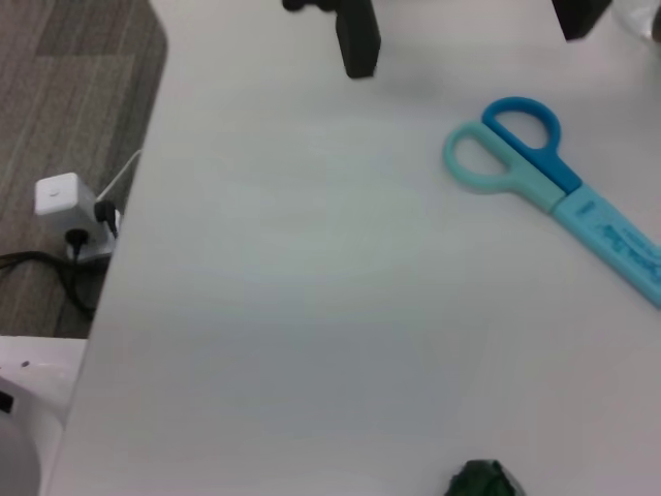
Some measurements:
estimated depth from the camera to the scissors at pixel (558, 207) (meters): 0.247
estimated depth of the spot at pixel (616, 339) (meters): 0.228
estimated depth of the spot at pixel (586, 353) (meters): 0.226
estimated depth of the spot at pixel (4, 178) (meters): 1.226
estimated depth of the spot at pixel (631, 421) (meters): 0.214
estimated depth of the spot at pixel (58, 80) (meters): 1.323
